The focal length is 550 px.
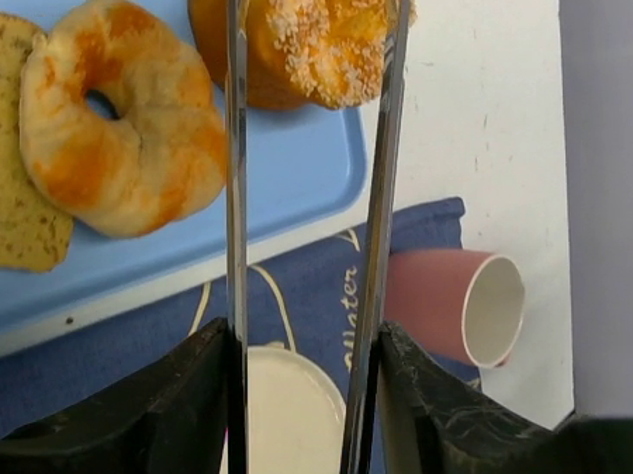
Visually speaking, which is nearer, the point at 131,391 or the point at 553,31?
the point at 131,391

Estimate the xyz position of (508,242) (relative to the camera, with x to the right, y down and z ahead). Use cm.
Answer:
(20.4, 0.6, 58.2)

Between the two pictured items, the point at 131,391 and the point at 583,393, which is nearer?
the point at 131,391

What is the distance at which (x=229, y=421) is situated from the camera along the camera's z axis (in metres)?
0.134

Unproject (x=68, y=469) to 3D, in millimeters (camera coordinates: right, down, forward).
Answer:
(-26, 24, 56)

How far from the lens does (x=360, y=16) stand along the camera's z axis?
323 mm

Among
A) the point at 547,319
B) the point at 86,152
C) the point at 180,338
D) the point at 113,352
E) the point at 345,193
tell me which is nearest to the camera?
the point at 86,152

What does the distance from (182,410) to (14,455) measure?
5.1 centimetres

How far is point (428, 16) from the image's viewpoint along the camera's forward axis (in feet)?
1.540

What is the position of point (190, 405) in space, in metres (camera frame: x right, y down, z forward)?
(-0.024, 0.032, 0.103)

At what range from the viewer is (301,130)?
1.268 ft

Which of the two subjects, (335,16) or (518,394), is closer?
(335,16)

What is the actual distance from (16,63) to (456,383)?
0.239 m

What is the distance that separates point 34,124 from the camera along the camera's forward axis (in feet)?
0.769

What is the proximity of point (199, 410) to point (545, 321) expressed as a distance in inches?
24.51

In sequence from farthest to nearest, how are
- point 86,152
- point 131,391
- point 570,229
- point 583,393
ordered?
point 583,393 > point 570,229 > point 86,152 > point 131,391

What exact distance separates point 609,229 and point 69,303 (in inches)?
25.05

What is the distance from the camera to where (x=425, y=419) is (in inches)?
3.12

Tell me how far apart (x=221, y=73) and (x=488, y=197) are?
0.322 meters

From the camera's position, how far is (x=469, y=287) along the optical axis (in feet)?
1.184

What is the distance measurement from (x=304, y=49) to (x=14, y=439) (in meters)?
0.248

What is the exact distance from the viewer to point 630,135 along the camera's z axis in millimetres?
640

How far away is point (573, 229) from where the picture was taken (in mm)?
712
